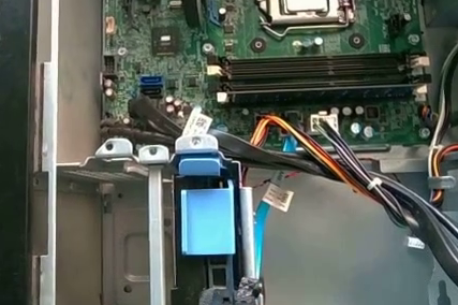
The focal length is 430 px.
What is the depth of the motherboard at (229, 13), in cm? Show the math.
Real span ≈ 24.4 cm
Endpoints: (104, 13), (418, 13)
Apparent span = 418 - 104 = 314 px
Depth = focal length · real span / apparent span = 430 · 24.4 / 314 = 33.4 cm
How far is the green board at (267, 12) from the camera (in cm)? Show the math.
Real span ≈ 24.3 cm
Endpoints: (105, 12), (417, 12)
Apparent span = 417 - 105 = 312 px
Depth = focal length · real span / apparent span = 430 · 24.3 / 312 = 33.5 cm
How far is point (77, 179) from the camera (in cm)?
26.2
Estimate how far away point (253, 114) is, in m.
0.32
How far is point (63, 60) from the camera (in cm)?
24.8
